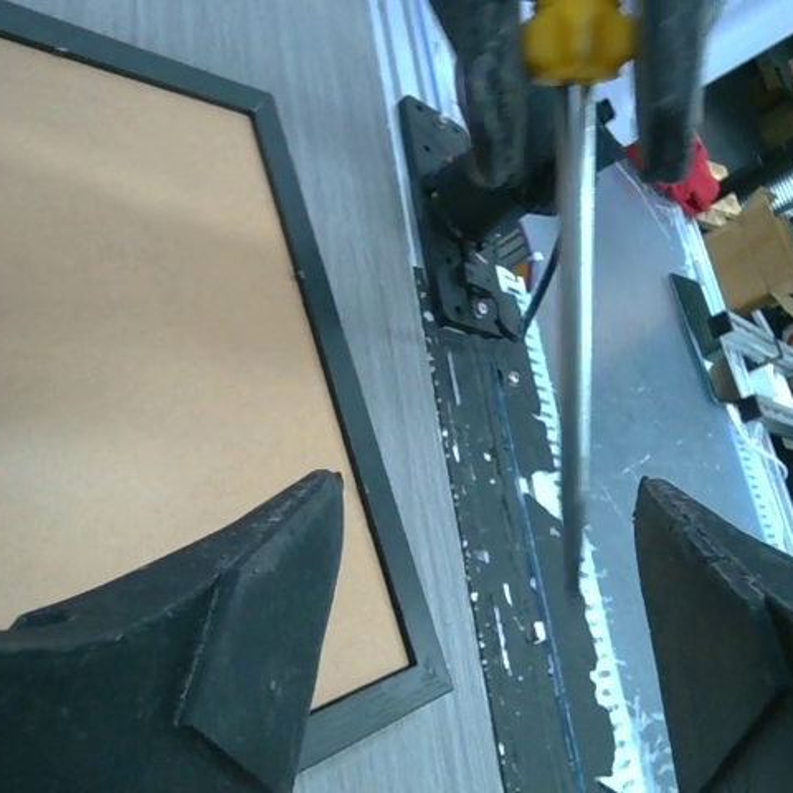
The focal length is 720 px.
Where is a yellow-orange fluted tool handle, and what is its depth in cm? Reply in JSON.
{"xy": [577, 33], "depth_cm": 9.0}
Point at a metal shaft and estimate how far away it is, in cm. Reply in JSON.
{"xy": [577, 103], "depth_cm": 9.7}
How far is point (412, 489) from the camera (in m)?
0.409
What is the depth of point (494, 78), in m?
0.087
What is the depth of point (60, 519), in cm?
24.7
